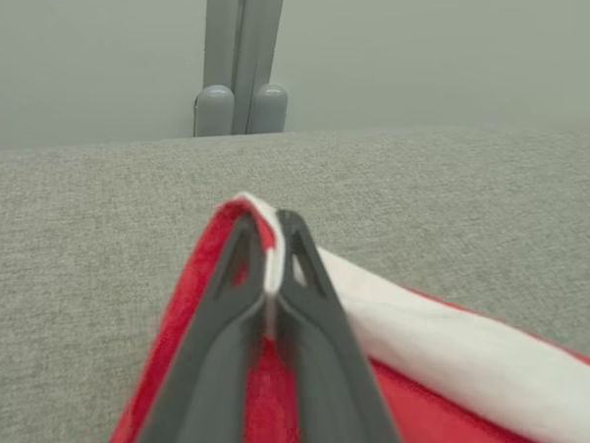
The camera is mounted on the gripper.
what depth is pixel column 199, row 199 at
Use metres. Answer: 0.19 metres
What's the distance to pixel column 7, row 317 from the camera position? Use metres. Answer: 0.14 metres
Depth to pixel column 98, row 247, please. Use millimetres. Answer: 164 millimetres
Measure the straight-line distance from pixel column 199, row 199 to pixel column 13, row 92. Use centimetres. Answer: 34 centimetres
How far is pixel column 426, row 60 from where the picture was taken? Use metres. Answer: 0.56 metres
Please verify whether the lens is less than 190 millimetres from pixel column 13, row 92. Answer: no
